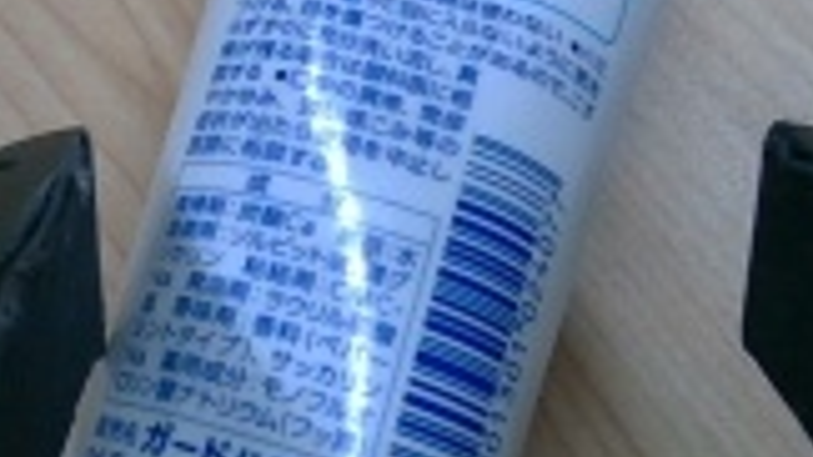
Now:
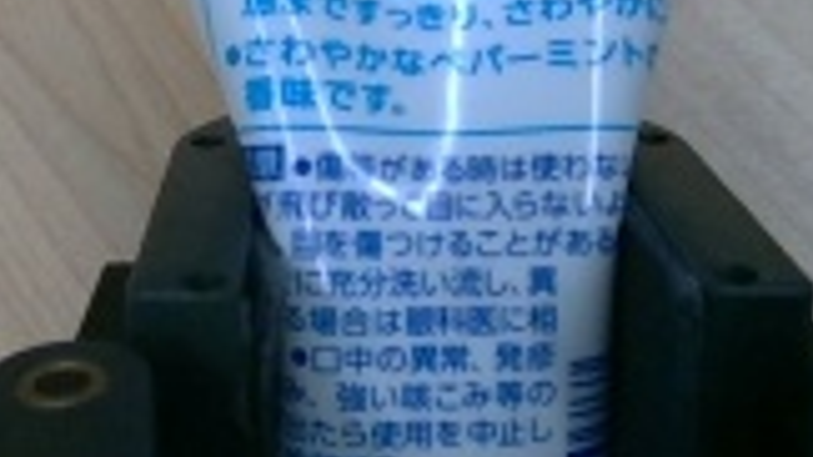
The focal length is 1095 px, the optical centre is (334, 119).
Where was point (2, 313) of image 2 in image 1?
hidden
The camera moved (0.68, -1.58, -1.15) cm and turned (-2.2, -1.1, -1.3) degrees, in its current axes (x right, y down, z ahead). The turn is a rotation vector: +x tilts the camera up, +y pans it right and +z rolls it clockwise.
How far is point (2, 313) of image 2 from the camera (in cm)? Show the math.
Match in image 1: hidden, so can't triangulate
Depth ≈ 14.6 cm
